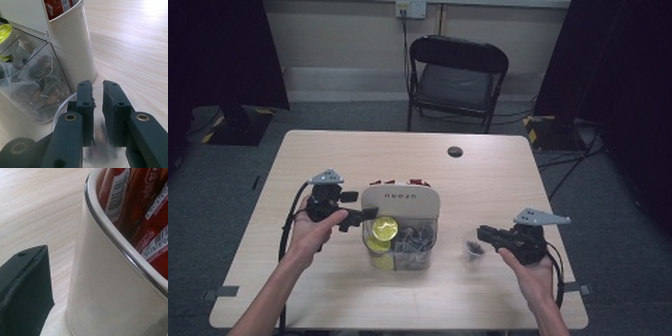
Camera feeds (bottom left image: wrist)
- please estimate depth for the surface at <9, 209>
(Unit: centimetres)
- The depth is 27.9 cm.
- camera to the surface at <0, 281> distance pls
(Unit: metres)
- Depth: 0.074 m.
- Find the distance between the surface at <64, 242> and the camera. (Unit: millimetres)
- About 264 mm.
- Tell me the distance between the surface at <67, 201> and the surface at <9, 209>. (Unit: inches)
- I'd say 2.5 in.
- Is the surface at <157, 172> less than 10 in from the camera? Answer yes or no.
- Yes.
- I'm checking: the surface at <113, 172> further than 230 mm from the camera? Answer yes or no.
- No.
